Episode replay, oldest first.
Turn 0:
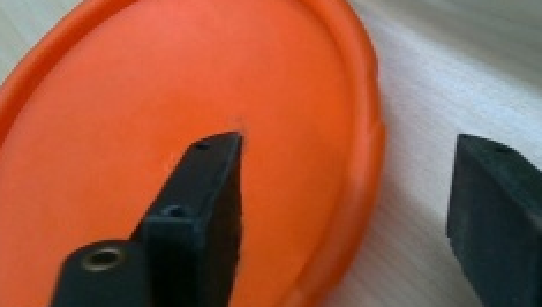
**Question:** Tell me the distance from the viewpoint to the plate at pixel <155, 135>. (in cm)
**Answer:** 17.3 cm

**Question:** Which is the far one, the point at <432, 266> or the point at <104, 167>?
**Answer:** the point at <104, 167>

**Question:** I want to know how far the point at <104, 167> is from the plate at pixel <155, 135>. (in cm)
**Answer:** 2.1 cm

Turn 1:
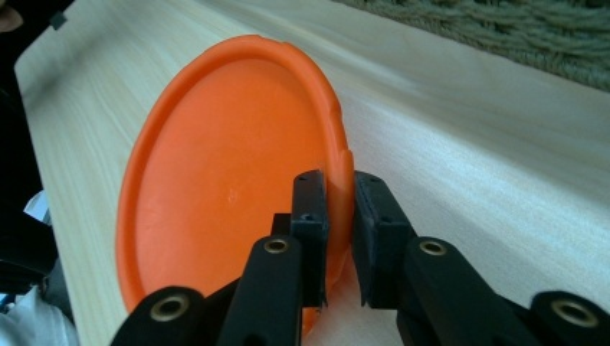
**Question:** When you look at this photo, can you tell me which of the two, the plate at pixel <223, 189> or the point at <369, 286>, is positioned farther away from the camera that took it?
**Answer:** the plate at pixel <223, 189>

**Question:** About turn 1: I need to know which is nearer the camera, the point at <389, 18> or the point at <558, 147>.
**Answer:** the point at <558, 147>

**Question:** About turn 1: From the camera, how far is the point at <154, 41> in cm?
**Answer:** 28.9 cm

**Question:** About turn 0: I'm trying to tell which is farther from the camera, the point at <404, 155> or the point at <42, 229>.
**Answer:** the point at <42, 229>

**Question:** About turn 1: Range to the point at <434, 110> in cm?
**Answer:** 14.3 cm

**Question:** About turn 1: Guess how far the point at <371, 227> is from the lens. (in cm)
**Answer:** 7.2 cm

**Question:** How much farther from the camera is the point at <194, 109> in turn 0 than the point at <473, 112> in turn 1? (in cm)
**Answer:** 3.5 cm

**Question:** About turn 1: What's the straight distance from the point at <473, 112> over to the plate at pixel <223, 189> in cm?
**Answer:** 12.0 cm

